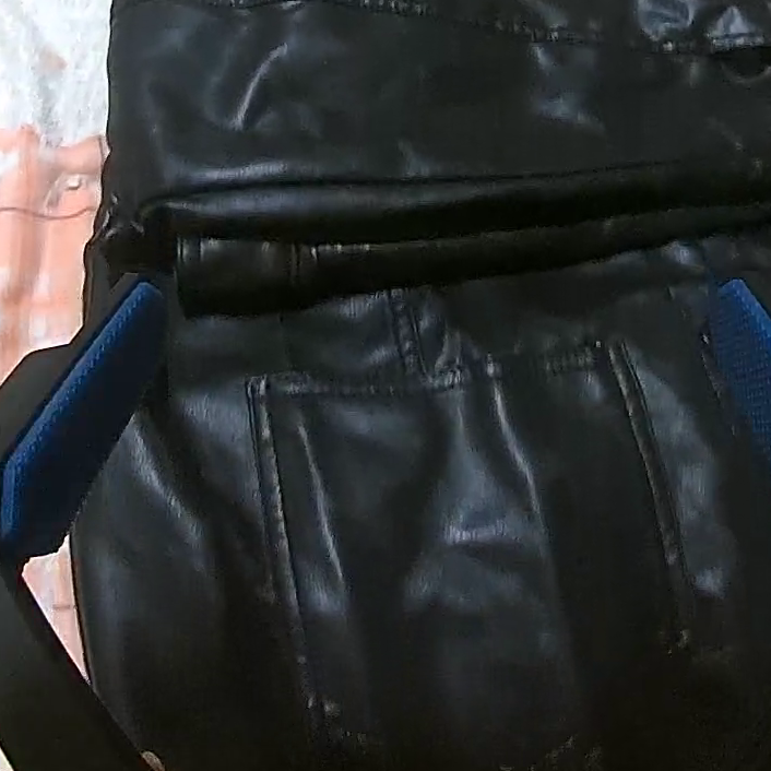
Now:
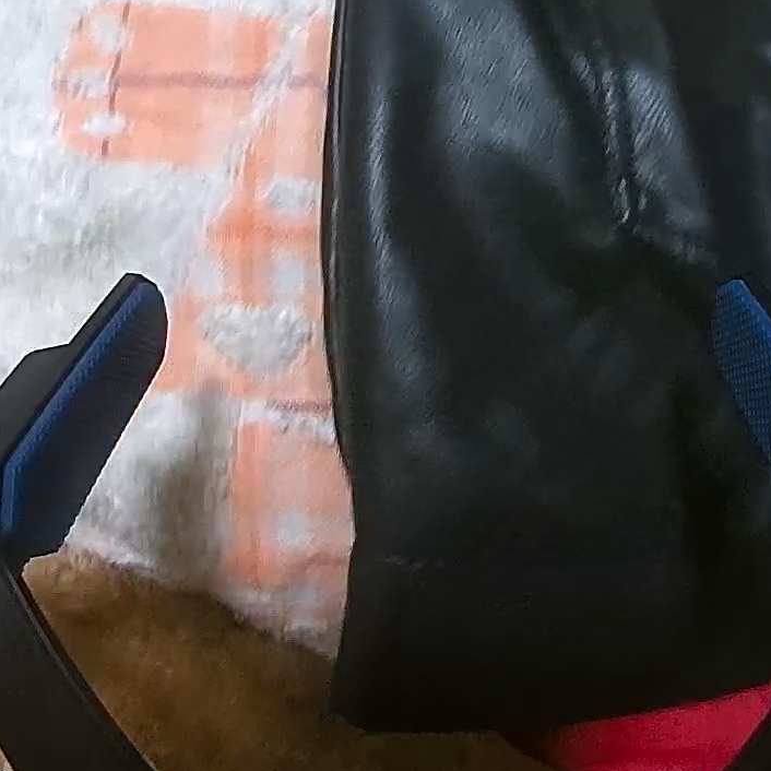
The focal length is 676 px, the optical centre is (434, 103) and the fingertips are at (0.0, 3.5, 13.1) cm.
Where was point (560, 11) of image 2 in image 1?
[249, 558]
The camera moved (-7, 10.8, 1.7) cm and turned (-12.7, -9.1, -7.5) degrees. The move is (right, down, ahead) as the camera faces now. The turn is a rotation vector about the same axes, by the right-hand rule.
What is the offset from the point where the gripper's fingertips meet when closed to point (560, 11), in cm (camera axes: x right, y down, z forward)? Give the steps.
In image 1: (249, 558)
Lens distortion: too large to triangulate
Depth ≈ 16.6 cm
Right of the camera = (x − centre x) × depth ÷ focal length = (560 − 434) × 16.6 ÷ 676 = 3.1 cm
Down from the camera = (y − centre y) × depth ÷ focal length = (11 − 103) × 16.6 ÷ 676 = -2.3 cm
From the fingertips = (right, down, depth) − fingertips = (3.1, -2.3, 16.6) − (0.0, 3.5, 13.1) = (3.1, -5.8, 3.5) cm
Between the fingers? no
